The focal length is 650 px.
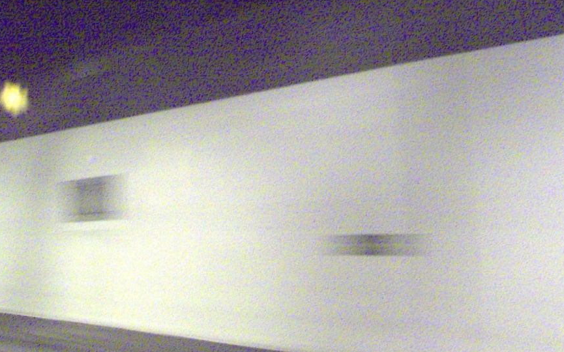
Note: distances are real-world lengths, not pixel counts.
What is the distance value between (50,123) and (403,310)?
587cm

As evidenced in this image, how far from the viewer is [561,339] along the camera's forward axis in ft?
17.1

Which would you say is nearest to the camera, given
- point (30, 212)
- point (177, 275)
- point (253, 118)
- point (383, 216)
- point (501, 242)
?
point (501, 242)

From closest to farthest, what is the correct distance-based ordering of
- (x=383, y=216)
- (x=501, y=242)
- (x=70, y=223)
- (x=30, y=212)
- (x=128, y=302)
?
(x=501, y=242) → (x=383, y=216) → (x=128, y=302) → (x=70, y=223) → (x=30, y=212)

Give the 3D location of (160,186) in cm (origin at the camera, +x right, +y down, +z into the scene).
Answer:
(-149, 12, 789)

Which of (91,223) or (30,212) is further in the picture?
(30,212)

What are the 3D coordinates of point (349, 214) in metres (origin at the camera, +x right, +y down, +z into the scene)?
(0.64, 0.37, 6.34)

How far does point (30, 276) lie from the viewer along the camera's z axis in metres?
9.54

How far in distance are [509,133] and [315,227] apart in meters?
1.99

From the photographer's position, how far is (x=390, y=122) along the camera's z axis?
6.14 m

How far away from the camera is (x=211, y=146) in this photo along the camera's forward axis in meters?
7.41

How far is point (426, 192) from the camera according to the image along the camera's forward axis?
592 centimetres

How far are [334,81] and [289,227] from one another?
149cm

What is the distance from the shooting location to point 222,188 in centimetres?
730

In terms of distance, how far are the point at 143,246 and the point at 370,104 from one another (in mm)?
3456

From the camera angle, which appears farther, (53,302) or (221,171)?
(53,302)

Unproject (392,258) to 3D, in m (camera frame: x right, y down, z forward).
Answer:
(1.01, 0.74, 6.10)

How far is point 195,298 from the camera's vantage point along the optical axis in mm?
7528

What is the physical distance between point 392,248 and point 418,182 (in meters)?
0.63

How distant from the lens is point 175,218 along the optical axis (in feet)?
25.2

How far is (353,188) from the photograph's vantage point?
6332 millimetres

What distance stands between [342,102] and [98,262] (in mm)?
4130

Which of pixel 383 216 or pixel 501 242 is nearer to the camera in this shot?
pixel 501 242
